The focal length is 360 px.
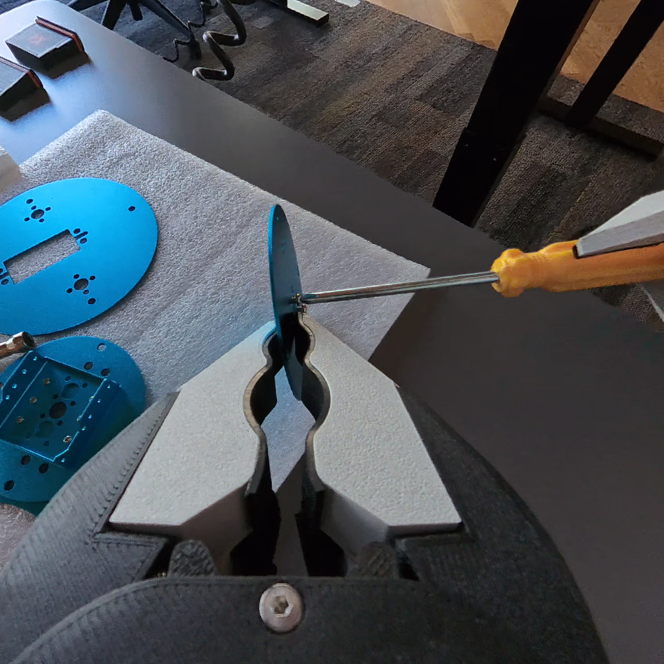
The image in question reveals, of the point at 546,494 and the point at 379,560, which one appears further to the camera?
the point at 546,494

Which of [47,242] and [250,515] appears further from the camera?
[47,242]

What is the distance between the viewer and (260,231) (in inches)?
8.79

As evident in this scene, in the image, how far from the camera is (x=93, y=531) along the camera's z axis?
5.7cm

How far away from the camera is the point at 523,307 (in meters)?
0.21

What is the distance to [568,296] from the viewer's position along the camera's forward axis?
21.4 cm

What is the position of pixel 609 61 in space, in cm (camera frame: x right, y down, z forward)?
(83.9, -82.8, 128.6)

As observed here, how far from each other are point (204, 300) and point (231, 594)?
0.17 metres

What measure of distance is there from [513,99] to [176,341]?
0.57 m

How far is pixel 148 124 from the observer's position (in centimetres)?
27.1

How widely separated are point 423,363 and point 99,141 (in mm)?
272

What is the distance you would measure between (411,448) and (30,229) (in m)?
0.26

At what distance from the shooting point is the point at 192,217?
8.89 inches

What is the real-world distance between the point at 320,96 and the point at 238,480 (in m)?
1.71

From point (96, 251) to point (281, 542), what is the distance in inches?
7.56

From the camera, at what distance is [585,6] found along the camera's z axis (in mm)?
452

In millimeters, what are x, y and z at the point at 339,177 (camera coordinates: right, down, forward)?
(2, -103, 254)

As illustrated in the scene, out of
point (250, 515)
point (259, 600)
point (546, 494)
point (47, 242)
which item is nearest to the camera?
point (259, 600)

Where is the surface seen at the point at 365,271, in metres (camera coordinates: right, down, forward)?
(0.017, -0.034, 0.213)

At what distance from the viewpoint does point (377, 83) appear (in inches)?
60.69

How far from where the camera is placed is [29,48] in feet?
0.99

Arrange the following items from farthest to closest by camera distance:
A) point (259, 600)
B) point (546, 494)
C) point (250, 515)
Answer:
point (546, 494)
point (250, 515)
point (259, 600)
